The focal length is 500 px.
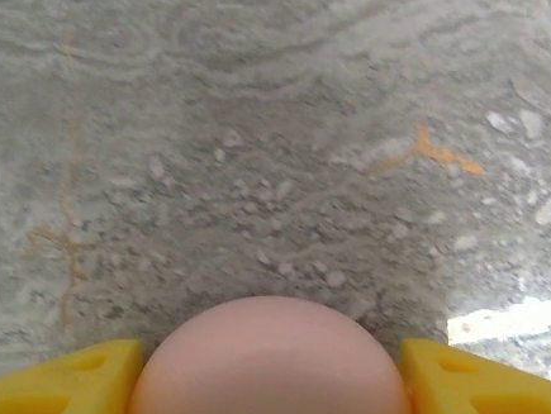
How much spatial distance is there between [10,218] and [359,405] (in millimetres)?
66

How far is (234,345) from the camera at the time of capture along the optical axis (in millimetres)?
75

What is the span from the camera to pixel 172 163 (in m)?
0.09

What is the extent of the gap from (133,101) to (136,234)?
0.02 metres

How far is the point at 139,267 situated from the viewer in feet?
0.30

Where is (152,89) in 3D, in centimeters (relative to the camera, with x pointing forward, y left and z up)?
(8.2, 2.1, 2.0)

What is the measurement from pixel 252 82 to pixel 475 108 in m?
0.04

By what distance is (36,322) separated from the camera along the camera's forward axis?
0.09m

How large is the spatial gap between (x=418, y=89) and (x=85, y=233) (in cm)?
6.3

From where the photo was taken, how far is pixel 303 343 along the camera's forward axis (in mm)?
74

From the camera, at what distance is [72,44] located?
0.08 meters

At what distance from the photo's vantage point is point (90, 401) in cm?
6.7

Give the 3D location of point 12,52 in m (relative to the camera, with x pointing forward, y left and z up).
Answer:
(0.078, 0.043, 0.025)

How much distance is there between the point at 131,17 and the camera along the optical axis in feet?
0.26

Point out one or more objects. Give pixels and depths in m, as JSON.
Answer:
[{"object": "marbled table", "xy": [256, 69], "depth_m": 0.082}, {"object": "pale pink charging case", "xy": [270, 385], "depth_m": 0.072}]
